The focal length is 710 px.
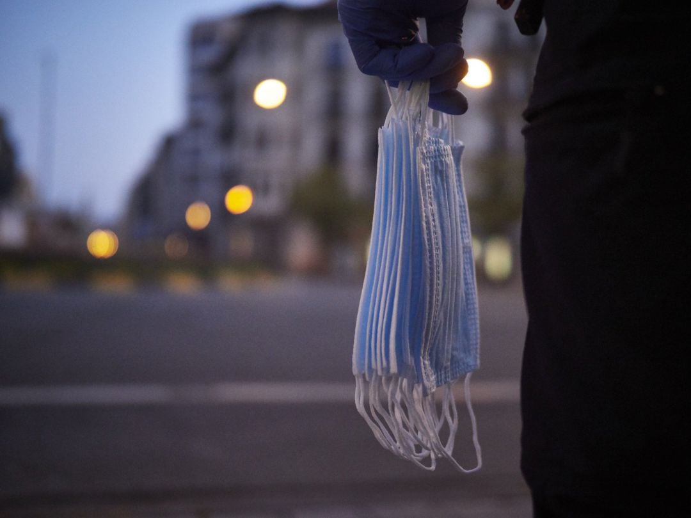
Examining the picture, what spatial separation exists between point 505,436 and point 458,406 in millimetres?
849

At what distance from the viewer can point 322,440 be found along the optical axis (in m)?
4.07

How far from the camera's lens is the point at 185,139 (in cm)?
5738

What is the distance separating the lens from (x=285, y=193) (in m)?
44.5

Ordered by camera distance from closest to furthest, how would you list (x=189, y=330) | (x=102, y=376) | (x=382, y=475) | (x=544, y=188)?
(x=544, y=188) < (x=382, y=475) < (x=102, y=376) < (x=189, y=330)

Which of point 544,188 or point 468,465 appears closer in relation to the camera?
point 544,188

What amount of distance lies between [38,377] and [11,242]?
1179 inches

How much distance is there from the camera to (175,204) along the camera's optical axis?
6328cm

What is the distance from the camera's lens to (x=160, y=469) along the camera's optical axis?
3.45 meters

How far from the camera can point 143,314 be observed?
12016 mm

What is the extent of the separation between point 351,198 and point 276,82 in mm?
38167

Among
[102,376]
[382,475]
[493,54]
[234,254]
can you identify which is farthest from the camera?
[234,254]

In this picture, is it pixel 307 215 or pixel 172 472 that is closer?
pixel 172 472

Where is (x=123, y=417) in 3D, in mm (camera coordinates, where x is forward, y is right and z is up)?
(4477, -1392, -994)

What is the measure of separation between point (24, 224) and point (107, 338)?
1459 inches

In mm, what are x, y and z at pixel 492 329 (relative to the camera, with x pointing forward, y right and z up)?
(10945, 2254, -1076)

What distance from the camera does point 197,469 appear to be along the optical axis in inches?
137

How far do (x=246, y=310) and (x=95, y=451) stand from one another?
1035 cm

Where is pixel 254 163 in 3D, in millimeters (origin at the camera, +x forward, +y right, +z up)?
(45281, -5750, 6075)

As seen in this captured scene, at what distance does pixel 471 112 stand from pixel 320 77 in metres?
9.04

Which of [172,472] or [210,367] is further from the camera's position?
[210,367]

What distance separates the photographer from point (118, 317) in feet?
37.4

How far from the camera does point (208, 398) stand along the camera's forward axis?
16.8ft
